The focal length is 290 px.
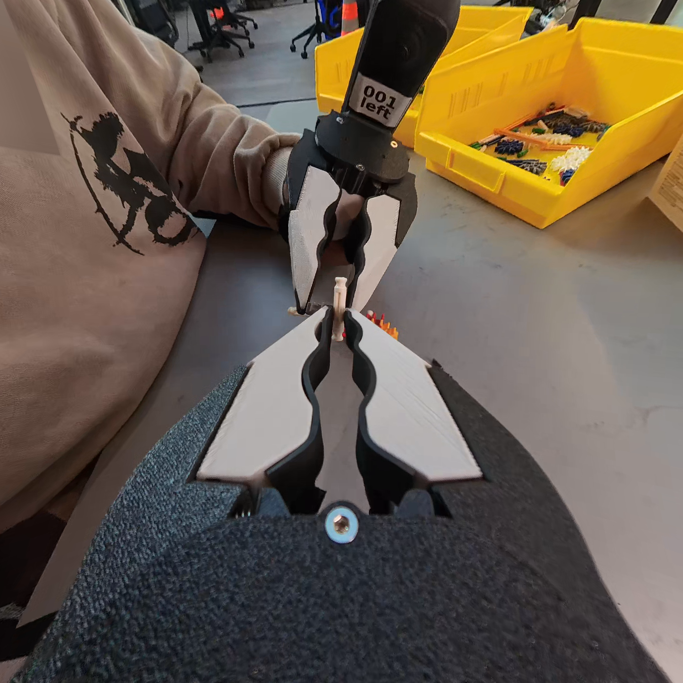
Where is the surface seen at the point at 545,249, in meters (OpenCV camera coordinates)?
(0.216, -0.097, 0.302)

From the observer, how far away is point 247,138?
0.317m

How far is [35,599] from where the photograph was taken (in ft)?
0.579

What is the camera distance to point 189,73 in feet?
1.059

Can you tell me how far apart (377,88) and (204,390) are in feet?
0.853

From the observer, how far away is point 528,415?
0.691 ft

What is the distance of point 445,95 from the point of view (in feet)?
1.172

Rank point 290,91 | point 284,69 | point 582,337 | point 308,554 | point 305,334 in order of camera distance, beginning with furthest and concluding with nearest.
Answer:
point 284,69
point 290,91
point 582,337
point 305,334
point 308,554

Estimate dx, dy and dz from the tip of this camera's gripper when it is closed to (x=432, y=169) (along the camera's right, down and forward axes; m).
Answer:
(0.127, -0.226, 0.248)

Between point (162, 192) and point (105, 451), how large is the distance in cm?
25.4

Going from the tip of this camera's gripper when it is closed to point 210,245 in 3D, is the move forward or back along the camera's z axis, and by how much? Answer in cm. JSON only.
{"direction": "forward", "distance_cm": 20.7}

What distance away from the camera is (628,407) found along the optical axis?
20.7 centimetres

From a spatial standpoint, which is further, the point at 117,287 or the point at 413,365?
the point at 117,287

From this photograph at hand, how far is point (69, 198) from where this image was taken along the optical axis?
0.220 meters

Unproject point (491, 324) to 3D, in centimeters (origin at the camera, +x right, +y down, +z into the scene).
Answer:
(13.4, -1.5, 25.7)

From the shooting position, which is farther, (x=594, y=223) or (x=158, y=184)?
(x=594, y=223)

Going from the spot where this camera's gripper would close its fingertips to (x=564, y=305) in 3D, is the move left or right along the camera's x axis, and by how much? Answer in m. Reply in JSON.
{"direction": "right", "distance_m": 0.203}

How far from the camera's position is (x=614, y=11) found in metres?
3.017

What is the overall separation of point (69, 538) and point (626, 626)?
28.5 cm

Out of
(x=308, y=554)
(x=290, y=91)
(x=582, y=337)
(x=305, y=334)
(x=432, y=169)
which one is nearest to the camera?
(x=308, y=554)

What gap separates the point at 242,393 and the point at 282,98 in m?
3.371

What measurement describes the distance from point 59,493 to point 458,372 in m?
0.325

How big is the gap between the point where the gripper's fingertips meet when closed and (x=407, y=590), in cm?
12.1

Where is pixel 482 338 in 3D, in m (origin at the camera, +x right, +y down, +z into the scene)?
(0.123, -0.002, 0.250)

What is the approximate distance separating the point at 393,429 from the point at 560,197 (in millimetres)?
321

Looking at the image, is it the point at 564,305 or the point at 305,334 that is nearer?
the point at 305,334

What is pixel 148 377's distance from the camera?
0.806ft
